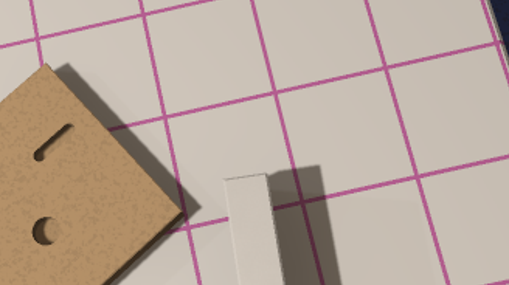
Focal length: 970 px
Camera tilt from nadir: 13 deg
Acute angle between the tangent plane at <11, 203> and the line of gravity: 90 deg
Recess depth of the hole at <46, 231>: 0.6 cm
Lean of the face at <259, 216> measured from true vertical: 90 deg
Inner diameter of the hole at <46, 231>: 1.1 cm
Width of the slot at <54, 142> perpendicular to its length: 0.5 cm
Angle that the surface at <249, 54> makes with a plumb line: 90 deg
